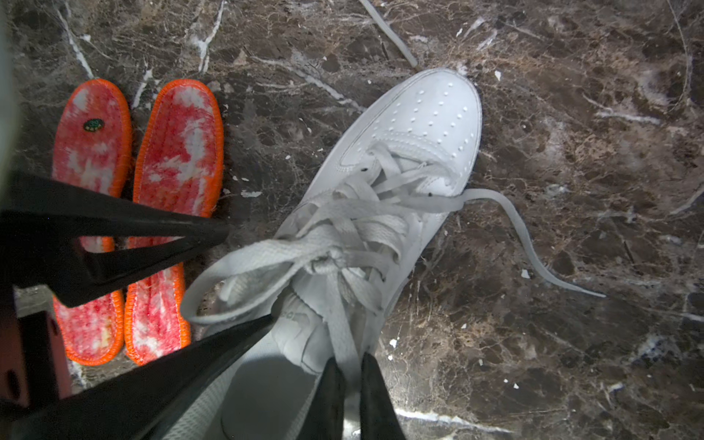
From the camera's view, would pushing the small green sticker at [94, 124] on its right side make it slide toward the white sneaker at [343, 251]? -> no
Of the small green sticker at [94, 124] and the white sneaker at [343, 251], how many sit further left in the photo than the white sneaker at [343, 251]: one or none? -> one
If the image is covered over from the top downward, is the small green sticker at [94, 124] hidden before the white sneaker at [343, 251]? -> yes
